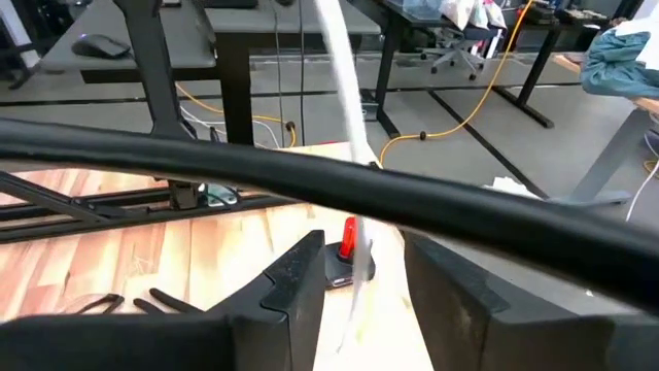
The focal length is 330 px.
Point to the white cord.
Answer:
(346, 98)

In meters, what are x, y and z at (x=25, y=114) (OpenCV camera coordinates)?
(-1.991, -0.454, 2.105)

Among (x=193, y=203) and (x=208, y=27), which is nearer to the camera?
(x=193, y=203)

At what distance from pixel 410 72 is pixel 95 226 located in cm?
323.2

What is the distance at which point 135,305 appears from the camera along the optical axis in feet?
1.505

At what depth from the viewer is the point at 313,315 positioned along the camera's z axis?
0.080 metres

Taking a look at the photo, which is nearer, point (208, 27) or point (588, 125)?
point (208, 27)

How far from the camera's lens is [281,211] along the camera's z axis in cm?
62.4

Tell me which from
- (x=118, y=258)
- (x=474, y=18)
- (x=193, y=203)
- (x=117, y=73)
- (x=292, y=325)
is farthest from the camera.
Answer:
(x=474, y=18)

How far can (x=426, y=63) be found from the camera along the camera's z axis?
3.555m

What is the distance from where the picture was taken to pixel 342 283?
0.501m

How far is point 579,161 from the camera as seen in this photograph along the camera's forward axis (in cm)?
232.7

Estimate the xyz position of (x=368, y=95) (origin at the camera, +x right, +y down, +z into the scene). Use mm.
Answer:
(260, -733, 2691)

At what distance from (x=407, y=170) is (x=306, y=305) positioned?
2.063 m

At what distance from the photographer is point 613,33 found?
4.372 ft

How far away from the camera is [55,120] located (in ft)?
6.877

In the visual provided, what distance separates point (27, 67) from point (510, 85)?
407.4cm

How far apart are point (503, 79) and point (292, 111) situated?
88.34 inches
